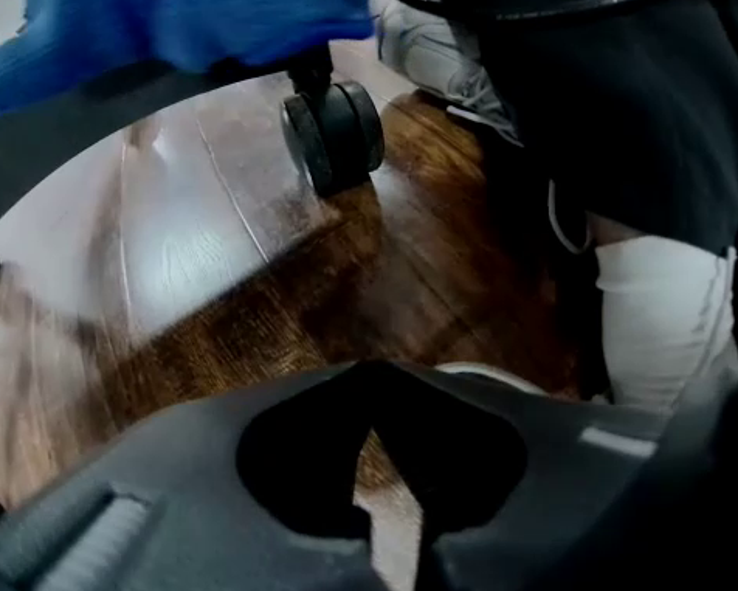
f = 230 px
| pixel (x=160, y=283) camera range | 0.132 m |
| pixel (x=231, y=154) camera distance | 0.163 m |
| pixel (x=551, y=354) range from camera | 0.113 m |
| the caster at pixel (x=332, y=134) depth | 0.104 m |
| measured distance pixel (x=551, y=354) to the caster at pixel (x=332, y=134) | 0.172 m |
